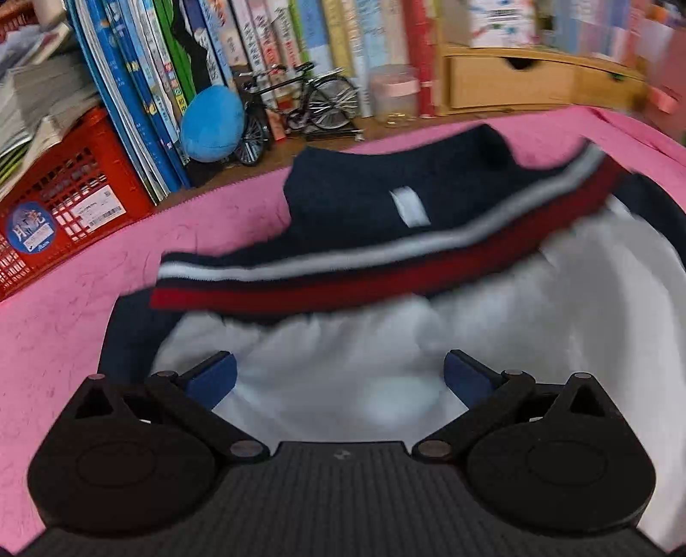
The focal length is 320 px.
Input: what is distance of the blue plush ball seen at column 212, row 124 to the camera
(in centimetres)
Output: Looks like 25.8 cm.
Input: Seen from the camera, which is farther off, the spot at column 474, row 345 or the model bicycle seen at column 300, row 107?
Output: The model bicycle seen at column 300, row 107 is further.
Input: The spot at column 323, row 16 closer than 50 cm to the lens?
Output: Yes
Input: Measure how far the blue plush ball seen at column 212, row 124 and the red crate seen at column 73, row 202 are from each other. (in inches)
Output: Best guess: 7.7 in.
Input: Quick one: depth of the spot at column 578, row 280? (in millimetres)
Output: Looks like 129 mm.
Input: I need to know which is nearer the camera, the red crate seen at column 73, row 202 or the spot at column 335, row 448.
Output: That's the spot at column 335, row 448.
